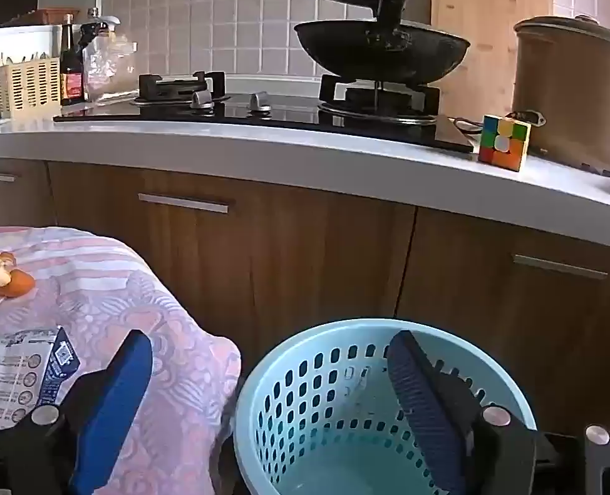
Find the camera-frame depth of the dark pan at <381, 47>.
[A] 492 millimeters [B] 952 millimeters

[A] 492 millimeters

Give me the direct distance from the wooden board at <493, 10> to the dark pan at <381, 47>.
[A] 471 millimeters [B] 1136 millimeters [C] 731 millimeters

[A] 471 millimeters

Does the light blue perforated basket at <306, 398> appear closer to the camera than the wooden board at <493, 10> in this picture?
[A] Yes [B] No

[A] Yes

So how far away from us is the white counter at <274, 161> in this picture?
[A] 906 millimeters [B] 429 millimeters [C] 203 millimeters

[B] 429 millimeters

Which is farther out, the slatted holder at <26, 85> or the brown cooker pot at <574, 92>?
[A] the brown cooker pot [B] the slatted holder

[B] the slatted holder

